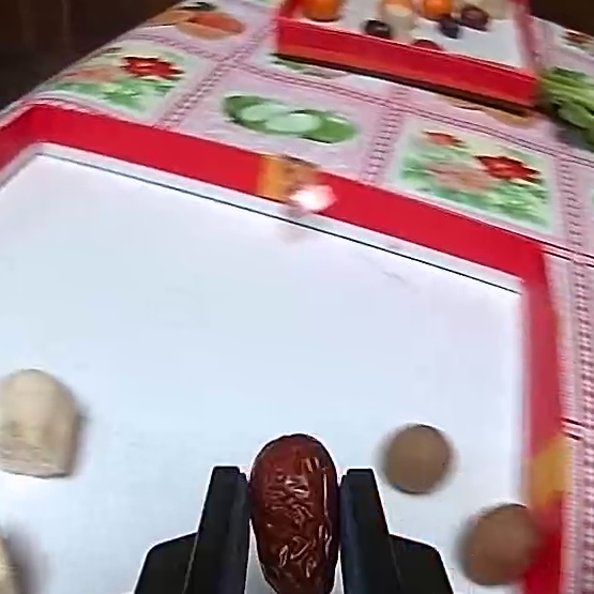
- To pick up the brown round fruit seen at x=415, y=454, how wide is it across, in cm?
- 2.0 centimeters
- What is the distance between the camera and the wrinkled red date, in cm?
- 11.9 centimeters
